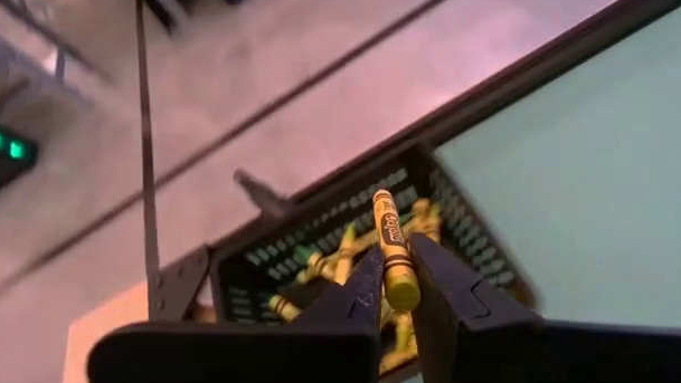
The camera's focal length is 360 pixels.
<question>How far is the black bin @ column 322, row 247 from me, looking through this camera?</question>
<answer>24.8 cm</answer>
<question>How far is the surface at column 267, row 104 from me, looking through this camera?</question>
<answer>165.0 cm</answer>
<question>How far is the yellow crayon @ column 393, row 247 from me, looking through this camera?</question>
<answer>9.6 cm</answer>
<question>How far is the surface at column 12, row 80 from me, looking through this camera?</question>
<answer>247.8 cm</answer>
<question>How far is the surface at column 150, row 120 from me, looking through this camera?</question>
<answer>202.6 cm</answer>
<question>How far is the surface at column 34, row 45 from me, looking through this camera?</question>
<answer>250.6 cm</answer>
